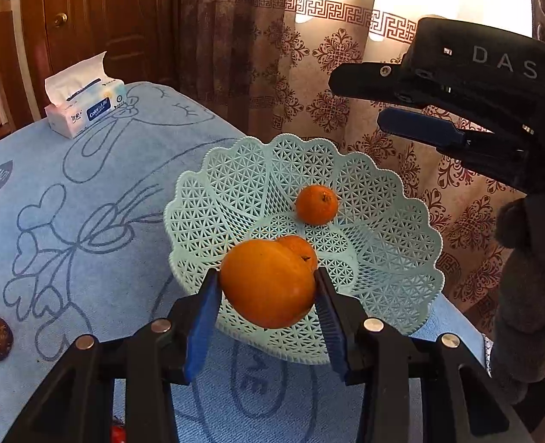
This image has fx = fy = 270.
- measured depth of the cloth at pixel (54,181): 242 millimeters.
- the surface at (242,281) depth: 98 millimeters.
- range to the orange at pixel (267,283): 97 millimeters.
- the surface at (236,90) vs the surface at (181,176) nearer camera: The surface at (181,176).
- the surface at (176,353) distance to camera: 70 millimeters.
